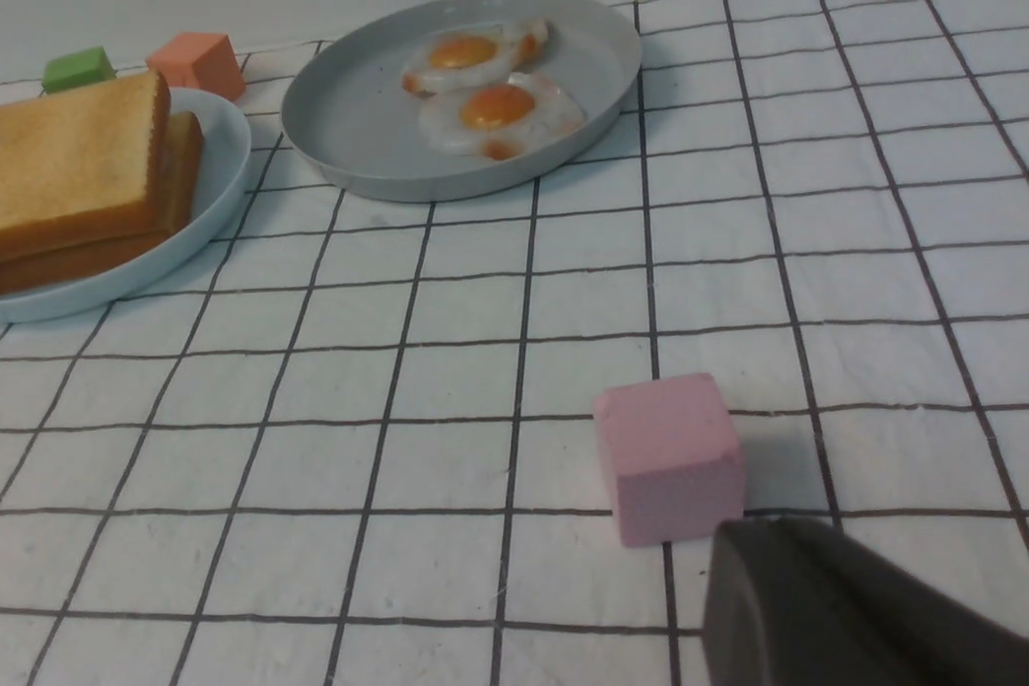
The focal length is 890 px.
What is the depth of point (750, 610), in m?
0.090
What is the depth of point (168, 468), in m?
0.333
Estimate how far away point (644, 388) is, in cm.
26.7
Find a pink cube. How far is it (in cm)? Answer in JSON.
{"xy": [671, 459], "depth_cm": 24.7}
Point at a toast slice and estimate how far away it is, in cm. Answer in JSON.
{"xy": [40, 185], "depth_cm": 41.9}
